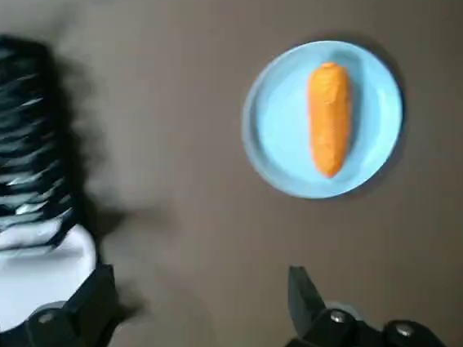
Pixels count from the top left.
Determine if the pale-blue plate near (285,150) is positioned left of the end effector. Return a boolean.
Answer: false
The pale-blue plate: still ahead of the fingertips after they advance 50 cm in the direction they face? Return a boolean.
Answer: false
Up or down relative to the camera picture to get the arm pointing at the pale-blue plate?
Answer: up
